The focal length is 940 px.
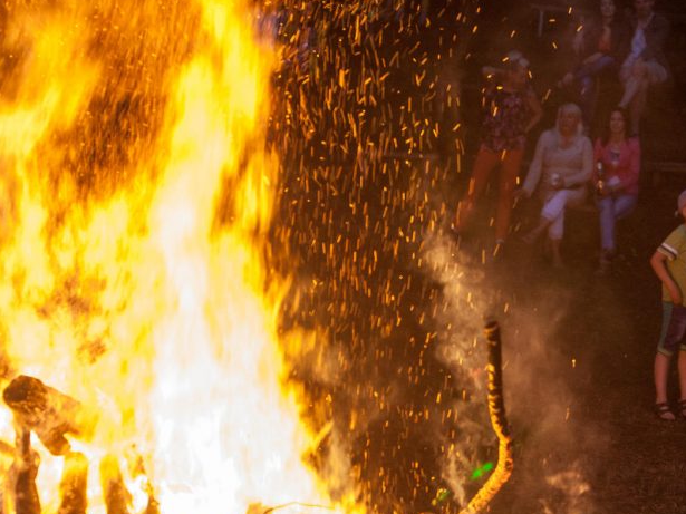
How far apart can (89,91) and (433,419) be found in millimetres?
5879

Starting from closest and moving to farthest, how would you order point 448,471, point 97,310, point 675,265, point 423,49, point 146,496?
point 146,496
point 97,310
point 448,471
point 675,265
point 423,49

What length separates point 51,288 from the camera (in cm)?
596

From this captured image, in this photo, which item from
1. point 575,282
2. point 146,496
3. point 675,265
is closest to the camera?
point 146,496

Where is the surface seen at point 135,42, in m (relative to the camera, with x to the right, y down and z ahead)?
(-2.00, -2.07, 9.36)

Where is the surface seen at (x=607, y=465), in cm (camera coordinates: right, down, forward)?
(202, 160, 701)

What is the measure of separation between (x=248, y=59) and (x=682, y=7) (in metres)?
13.2

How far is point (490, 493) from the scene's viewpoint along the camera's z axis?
373 centimetres

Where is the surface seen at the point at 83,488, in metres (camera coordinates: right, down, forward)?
(-0.97, 0.87, 3.55)

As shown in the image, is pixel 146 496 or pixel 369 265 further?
pixel 369 265

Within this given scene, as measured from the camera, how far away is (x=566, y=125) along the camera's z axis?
11997 millimetres

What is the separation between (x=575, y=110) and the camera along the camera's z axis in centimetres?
1194

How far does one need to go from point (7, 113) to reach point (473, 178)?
6.55 m

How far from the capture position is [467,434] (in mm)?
7385

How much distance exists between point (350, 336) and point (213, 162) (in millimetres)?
3582

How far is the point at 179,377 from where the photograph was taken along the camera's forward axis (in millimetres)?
5506

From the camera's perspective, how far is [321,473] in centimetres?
635

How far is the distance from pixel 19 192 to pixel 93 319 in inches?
112

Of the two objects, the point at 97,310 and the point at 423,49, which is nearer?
the point at 97,310

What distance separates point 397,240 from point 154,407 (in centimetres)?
804

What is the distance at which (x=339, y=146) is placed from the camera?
1483cm

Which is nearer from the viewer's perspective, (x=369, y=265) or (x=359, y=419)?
(x=359, y=419)

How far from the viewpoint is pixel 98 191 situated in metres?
9.87
